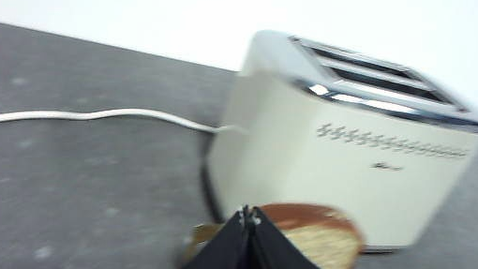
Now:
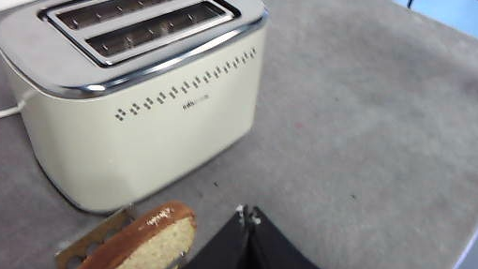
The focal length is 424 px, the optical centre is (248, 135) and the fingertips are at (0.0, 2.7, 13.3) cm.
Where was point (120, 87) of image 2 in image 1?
[337, 103]
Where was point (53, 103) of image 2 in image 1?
[277, 89]
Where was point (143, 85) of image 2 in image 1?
[358, 114]
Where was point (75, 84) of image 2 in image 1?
[305, 79]
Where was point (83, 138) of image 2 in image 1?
[278, 135]
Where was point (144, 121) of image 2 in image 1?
[336, 152]
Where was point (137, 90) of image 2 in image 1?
[350, 115]
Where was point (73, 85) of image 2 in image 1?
[302, 79]
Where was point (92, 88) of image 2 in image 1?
[315, 90]
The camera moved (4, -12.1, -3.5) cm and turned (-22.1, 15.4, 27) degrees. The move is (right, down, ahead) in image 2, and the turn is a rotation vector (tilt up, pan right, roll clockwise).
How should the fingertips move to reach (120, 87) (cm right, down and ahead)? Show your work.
Match in image 1: (337, 103)
Lens distortion: small
With the camera's turn undone = (337, 103) rotated by (22.1, -15.4, -27) degrees = (160, -83)
Disparity in y = -83 - 87 = -170 px
Pixels from centre = -83 - 135 = -218 px
Depth = (focal length * move down - pixels from centre * move ahead) / disparity = (424 * (-12.1) - (-218) * (-3.5)) / (-170) = (-5130.4 - 763) / (-170) = -5893.4 / (-170) = 34.7 cm
Right of the camera = (x - centre x) * depth / focal length = (120 - 248) * 34.7 / 424 = -10.5 cm
Down from the camera = (y - centre y) * depth / focal length = (87 - 135) * 34.7 / 424 = -3.9 cm
Offset = (right, down, depth) - fingertips = (-10.5, -3.9, 34.7) - (0.0, 2.7, 13.3) = (-10.5, -6.6, 21.4) cm
If I closed now, would that point be between the fingertips? no
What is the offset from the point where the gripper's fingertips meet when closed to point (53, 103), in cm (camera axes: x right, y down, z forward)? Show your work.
Match in image 1: (277, 89)
Lens distortion: small
With the camera's turn undone = (277, 89) rotated by (22.1, -15.4, -27) degrees = (90, -72)
Disparity in y = -72 - 103 = -175 px
Pixels from centre = -72 - 135 = -207 px
Depth = (focal length * move down - pixels from centre * move ahead) / disparity = (424 * (-12.1) - (-207) * (-3.5)) / (-175) = (-5130.4 - 724.5) / (-175) = -5854.9 / (-175) = 33.5 cm
Right of the camera ≈ -15.2 cm
Down from the camera ≈ -2.5 cm
Offset = (right, down, depth) - fingertips = (-15.2, -2.5, 33.5) - (0.0, 2.7, 13.3) = (-15.2, -5.2, 20.2) cm
If I closed now, would that point be between the fingertips? no
